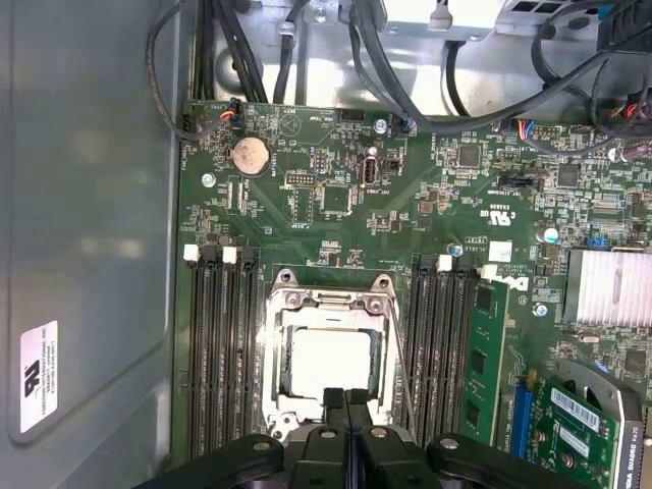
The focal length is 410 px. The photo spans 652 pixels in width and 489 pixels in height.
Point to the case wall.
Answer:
(92, 255)

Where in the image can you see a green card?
[484,367]

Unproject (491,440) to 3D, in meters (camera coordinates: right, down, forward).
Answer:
(0.086, 0.098, 0.205)

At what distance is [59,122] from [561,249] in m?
0.249

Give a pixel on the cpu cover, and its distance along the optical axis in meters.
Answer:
(332, 299), 0.227 meters

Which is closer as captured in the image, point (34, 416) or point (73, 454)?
point (34, 416)

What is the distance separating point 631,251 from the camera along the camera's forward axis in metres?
0.230

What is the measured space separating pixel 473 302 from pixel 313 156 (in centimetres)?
12.1

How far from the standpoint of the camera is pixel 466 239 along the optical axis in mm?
232

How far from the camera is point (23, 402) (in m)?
0.117

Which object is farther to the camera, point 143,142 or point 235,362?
point 235,362

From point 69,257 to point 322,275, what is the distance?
0.130m

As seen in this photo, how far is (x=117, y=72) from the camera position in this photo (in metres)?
0.158

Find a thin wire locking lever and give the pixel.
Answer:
(404, 373)

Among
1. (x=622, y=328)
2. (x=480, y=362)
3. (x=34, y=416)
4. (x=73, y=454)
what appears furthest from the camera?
(x=622, y=328)

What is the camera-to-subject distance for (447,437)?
0.110m

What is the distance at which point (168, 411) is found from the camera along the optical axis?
236 millimetres

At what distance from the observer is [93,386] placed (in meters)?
0.154

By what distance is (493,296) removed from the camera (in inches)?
8.22

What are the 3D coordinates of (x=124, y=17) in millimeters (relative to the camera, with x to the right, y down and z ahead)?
(-80, -93, 161)

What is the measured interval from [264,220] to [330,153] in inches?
2.09
